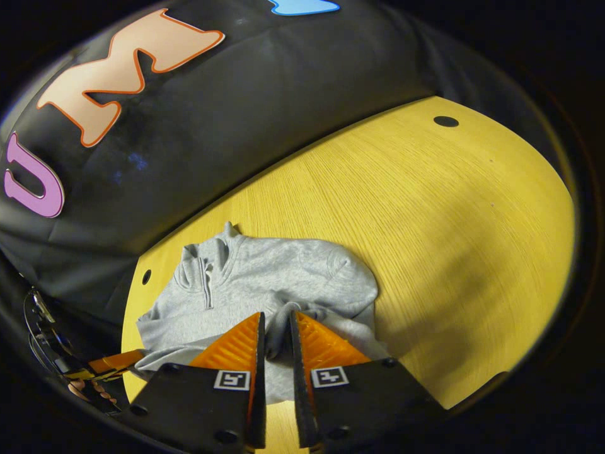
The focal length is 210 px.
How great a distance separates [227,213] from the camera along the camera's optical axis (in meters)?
0.418

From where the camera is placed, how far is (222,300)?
260mm

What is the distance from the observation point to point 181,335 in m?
0.242

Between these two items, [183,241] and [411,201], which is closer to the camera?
[411,201]

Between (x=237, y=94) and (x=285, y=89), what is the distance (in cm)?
8.2

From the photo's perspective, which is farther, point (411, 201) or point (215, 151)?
point (215, 151)

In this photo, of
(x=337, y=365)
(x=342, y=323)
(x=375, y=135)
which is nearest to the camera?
(x=337, y=365)

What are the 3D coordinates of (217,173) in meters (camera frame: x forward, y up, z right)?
(0.379, 0.128, -0.174)

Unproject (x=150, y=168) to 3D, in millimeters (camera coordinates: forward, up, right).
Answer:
(290, 132, -285)

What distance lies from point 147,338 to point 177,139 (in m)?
0.448

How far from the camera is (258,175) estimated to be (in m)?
0.455

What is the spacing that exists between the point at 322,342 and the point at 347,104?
1.479 feet

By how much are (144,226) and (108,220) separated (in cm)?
9.9

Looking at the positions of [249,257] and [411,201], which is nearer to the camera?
[411,201]

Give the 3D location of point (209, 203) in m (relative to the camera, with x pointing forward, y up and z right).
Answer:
(0.455, 0.066, -0.226)

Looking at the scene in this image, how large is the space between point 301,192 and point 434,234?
0.232 metres

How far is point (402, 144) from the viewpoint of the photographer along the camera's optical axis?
0.316m

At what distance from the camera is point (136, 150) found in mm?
250

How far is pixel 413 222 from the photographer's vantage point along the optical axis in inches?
9.04

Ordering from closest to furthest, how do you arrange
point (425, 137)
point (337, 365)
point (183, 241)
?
point (337, 365) < point (425, 137) < point (183, 241)

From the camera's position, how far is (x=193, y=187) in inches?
14.86

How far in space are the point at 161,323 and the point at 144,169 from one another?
343 millimetres

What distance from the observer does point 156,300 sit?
31.7 cm
